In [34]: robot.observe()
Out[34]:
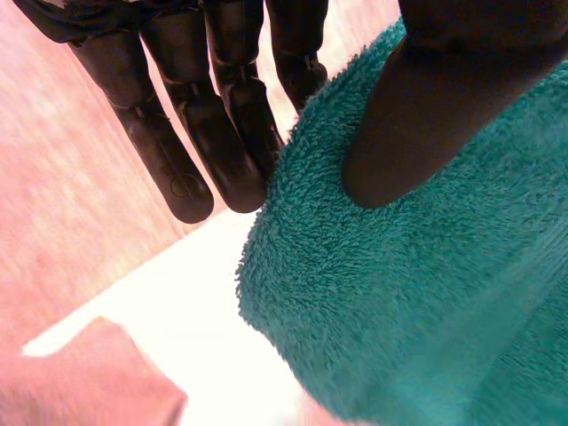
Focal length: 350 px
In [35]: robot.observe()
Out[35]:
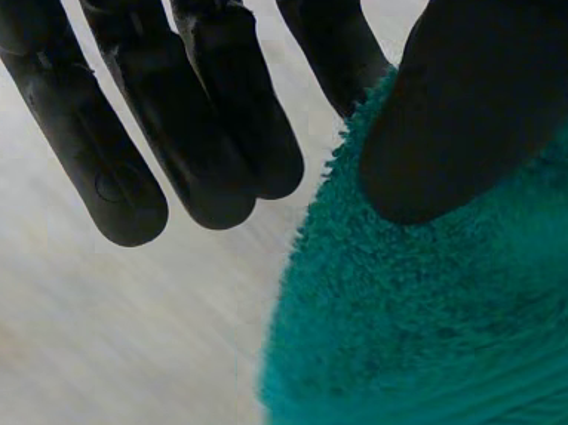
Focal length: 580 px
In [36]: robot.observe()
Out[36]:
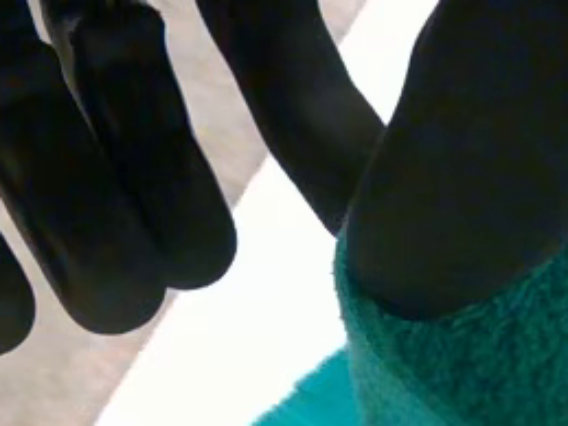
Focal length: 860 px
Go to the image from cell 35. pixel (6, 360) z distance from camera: 0.515 m
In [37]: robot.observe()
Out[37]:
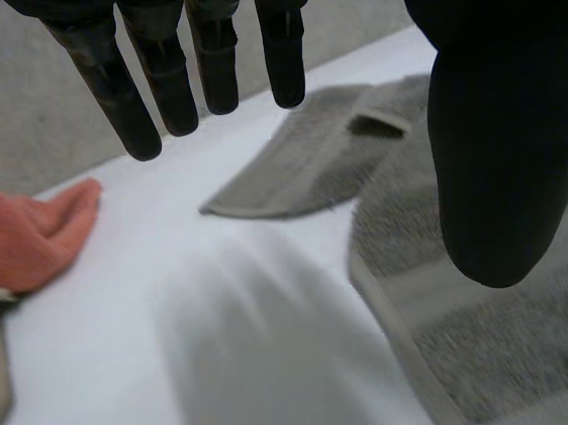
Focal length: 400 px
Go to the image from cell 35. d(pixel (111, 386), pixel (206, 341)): 0.095 m
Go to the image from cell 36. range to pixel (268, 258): 0.570 m
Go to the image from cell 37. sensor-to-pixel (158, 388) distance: 0.194 m
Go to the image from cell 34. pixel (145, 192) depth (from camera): 0.614 m
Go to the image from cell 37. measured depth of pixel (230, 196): 0.359 m
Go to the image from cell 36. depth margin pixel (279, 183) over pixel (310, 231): 0.102 m
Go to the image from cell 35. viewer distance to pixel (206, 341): 0.558 m
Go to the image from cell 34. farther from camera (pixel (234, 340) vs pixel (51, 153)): Pixel (51, 153)
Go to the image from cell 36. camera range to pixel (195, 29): 0.684 m
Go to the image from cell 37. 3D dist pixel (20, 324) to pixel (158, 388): 0.157 m
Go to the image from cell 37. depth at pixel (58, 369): 0.230 m
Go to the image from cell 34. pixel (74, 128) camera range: 0.543 m
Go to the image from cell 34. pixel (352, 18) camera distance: 0.866 m
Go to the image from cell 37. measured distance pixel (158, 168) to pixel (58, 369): 0.325 m
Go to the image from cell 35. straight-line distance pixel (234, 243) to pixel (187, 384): 0.145 m
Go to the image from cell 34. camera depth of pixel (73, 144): 0.543 m
